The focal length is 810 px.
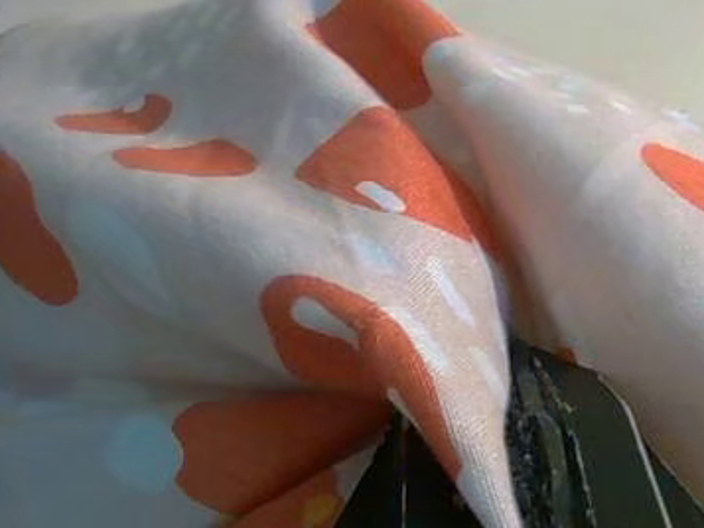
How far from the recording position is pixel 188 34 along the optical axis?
0.135 metres

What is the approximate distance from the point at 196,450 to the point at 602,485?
57 millimetres

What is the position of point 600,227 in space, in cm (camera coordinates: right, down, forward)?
(2.7, -0.4, 8.6)

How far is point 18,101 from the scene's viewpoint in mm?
132

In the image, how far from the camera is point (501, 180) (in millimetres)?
96

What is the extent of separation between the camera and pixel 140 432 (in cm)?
11.2

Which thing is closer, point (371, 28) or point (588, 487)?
point (588, 487)

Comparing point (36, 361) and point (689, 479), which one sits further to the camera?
point (36, 361)

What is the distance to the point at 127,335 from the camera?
4.32 inches

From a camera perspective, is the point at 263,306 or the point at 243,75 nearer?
the point at 263,306

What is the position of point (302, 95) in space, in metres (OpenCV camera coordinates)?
(-0.007, -0.023, 0.112)

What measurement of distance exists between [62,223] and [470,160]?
55mm

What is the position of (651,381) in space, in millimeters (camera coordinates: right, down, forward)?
(31, 12, 80)

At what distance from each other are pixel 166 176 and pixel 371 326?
0.142ft

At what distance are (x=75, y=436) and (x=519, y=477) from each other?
0.253 feet

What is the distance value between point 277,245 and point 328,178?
0.045 feet

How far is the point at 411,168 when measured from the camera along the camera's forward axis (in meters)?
0.097

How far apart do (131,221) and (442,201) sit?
0.039 metres

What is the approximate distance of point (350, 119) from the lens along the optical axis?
0.106 metres

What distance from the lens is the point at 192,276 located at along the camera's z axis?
0.309 feet

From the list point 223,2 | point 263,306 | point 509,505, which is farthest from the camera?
point 223,2

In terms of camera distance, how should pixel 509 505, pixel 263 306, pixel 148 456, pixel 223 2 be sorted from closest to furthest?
pixel 509 505, pixel 263 306, pixel 148 456, pixel 223 2

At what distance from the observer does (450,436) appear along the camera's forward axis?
6.7cm
